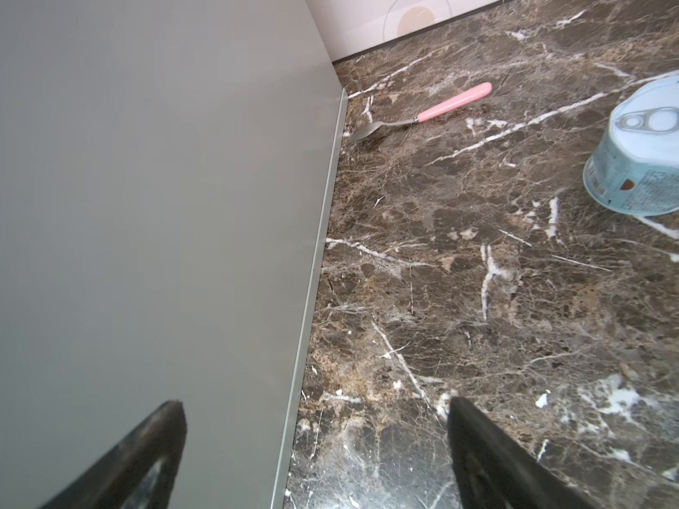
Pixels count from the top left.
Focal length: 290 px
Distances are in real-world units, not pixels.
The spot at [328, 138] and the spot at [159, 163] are 0.261 m apart.
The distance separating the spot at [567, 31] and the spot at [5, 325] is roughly 0.534 m.
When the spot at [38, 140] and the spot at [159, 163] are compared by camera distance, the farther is the spot at [159, 163].
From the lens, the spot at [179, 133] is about 0.180 m away.
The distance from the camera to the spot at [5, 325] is 0.106 m.
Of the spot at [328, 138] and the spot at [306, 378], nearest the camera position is the spot at [306, 378].
